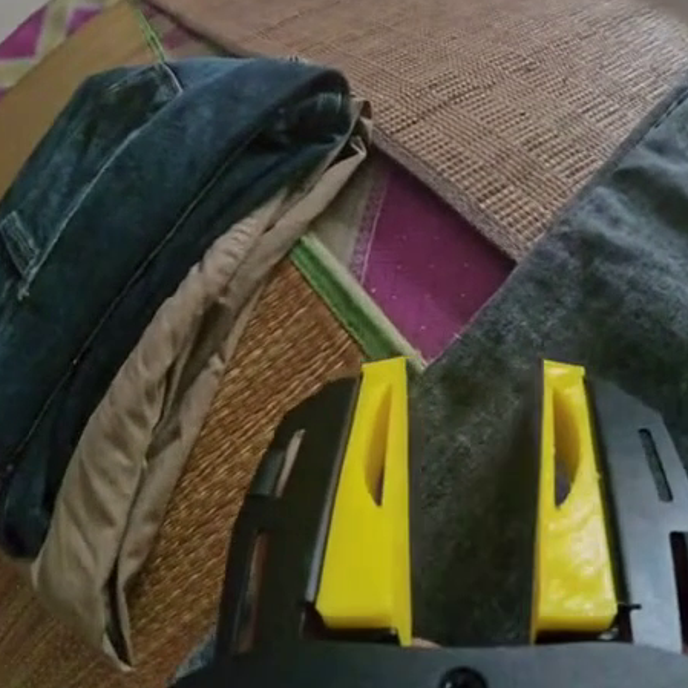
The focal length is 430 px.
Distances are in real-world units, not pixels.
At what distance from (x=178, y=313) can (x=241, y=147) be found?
109mm

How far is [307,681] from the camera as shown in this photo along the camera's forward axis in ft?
0.161

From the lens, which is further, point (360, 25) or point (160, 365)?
point (360, 25)

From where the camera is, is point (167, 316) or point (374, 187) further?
point (374, 187)

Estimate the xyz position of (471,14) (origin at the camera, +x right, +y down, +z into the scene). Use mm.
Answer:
(117, -381, 404)

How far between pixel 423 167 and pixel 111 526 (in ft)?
0.978

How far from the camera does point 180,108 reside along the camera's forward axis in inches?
10.55

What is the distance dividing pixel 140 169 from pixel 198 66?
0.109 meters

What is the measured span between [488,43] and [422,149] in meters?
0.183

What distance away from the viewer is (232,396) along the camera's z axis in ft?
0.853

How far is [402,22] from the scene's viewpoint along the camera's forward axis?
0.431m

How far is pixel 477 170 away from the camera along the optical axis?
28.5cm

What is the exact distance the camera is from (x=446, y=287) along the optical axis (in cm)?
27.0

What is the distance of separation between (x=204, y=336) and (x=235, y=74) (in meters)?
0.181

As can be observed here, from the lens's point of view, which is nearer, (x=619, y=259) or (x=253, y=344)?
(x=619, y=259)

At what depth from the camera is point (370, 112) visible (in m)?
0.321

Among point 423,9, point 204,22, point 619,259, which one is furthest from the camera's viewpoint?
point 204,22

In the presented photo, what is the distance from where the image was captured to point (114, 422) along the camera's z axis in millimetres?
224

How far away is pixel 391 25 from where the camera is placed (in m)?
0.434

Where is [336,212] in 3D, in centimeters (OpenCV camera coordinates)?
(-0.9, -9.8, 32.4)

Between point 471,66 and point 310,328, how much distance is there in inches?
11.60

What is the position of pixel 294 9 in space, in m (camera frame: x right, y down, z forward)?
(-0.108, -0.488, 0.551)

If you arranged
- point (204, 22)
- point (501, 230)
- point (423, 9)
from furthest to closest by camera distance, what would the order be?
point (204, 22)
point (423, 9)
point (501, 230)
